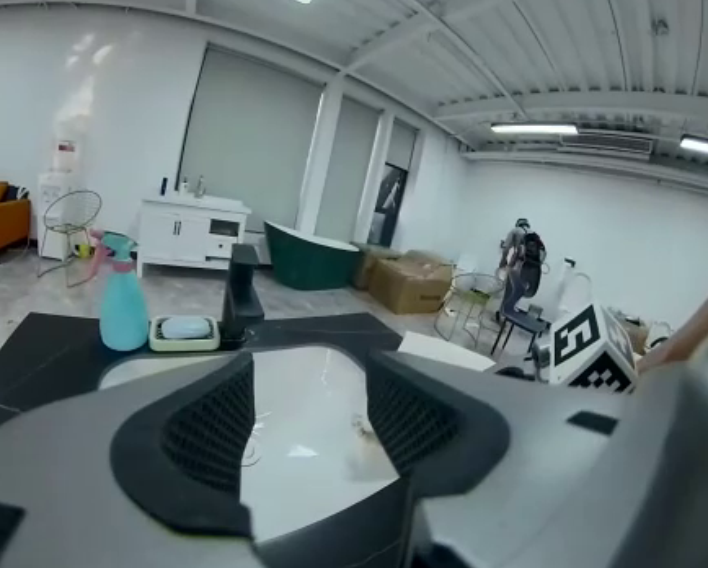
Q: I need to know: is point (361,177) nearer the camera than the teal spray bottle at (121,309) is? Answer yes or no.
A: No
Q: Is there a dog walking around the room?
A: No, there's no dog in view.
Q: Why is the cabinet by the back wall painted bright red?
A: It isn't red; it's white.
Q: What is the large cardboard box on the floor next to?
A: It is next to the dark green bathtub.
